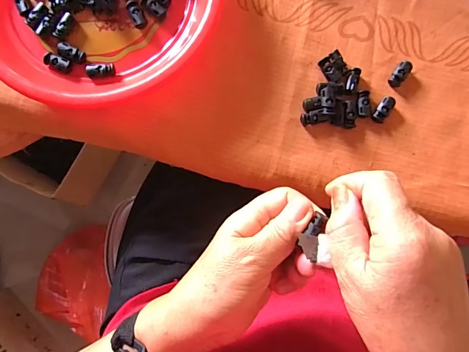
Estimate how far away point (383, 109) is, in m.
0.349
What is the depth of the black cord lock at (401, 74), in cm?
35.7
